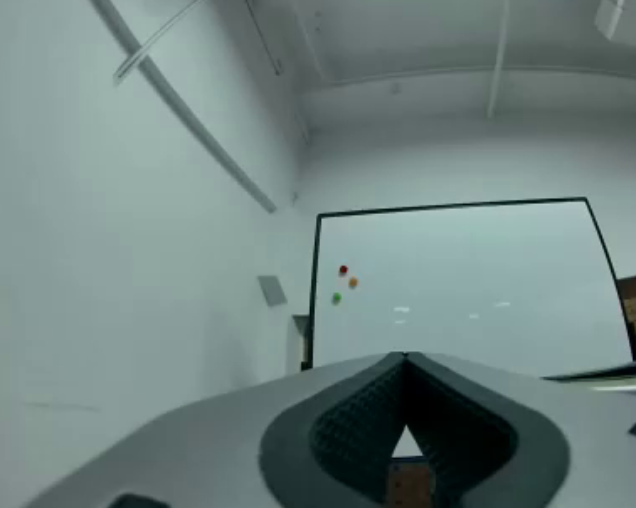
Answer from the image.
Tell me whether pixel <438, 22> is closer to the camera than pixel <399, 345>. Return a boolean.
false
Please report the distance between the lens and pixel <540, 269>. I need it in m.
0.66 meters
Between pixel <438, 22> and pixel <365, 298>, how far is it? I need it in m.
1.93 meters
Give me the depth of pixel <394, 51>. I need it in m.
1.54 meters
